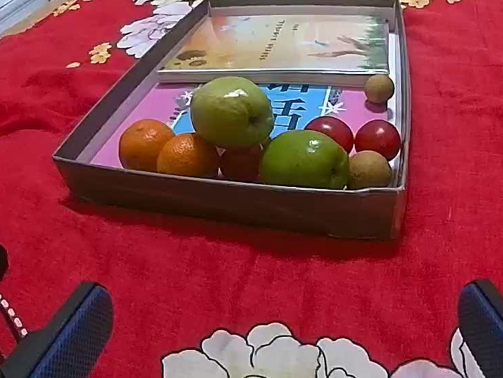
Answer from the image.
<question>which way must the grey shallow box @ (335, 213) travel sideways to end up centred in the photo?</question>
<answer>Left</answer>
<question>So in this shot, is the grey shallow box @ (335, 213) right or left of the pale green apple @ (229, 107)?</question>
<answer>Right</answer>
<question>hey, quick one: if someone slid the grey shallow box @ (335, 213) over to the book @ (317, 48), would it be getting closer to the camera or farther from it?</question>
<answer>Farther</answer>
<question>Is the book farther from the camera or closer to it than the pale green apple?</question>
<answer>Farther</answer>
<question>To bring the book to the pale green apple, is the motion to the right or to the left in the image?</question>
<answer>Left</answer>
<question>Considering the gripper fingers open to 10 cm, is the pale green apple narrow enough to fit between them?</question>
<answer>Yep</answer>
